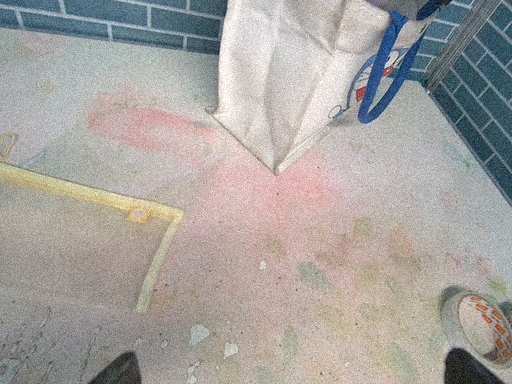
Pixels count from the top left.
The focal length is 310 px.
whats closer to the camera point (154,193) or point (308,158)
point (154,193)

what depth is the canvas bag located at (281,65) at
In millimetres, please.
387

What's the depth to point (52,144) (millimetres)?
403

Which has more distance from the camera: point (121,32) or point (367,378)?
point (121,32)

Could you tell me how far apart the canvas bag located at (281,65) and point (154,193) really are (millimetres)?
217

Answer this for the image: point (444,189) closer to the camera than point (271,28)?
No

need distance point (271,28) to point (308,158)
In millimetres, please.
197

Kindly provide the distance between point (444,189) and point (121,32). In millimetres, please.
639

